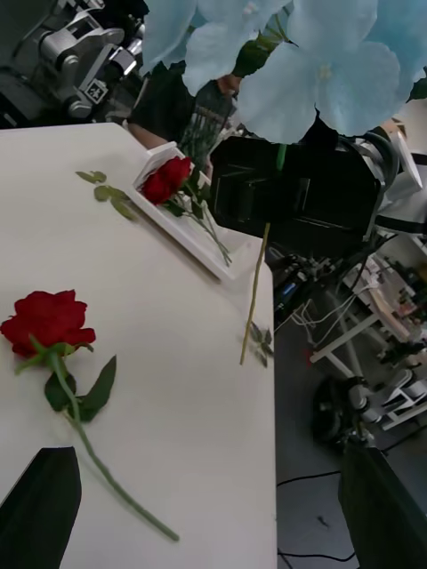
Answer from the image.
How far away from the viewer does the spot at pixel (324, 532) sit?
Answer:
5.6 feet
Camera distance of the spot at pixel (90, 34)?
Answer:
6.0 feet
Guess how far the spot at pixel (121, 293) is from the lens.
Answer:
1.9 feet
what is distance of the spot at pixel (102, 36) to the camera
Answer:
6.2 feet
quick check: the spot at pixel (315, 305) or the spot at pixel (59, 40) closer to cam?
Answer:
The spot at pixel (59, 40)
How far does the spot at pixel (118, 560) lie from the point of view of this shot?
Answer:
1.0 feet
